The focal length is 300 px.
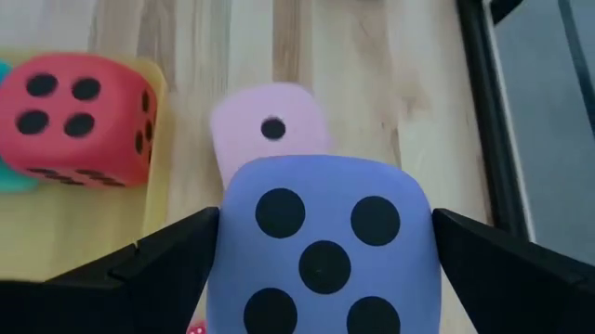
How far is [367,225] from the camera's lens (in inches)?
3.79

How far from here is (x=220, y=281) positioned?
0.305 feet

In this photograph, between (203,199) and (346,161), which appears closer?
(346,161)

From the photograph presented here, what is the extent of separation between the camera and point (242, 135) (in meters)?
0.204

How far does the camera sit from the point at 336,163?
0.328ft

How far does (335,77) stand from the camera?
0.317 metres

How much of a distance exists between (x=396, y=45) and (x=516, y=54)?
1542 mm

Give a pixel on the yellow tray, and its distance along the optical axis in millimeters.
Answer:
[56, 231], 242 millimeters

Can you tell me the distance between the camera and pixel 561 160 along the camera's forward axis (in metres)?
1.378

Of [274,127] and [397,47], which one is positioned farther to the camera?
[397,47]

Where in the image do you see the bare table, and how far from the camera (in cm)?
(408, 93), 32.7 cm

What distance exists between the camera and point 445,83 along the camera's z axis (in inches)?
13.28

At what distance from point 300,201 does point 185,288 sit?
0.041m

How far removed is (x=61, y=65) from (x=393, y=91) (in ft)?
0.942

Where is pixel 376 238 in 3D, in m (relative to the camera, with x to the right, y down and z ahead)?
(0.025, 0.023, 0.096)

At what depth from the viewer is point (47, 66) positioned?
7.54 inches

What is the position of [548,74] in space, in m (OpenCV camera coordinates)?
(1.224, -0.456, 1.474)

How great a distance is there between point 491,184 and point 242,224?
307 mm
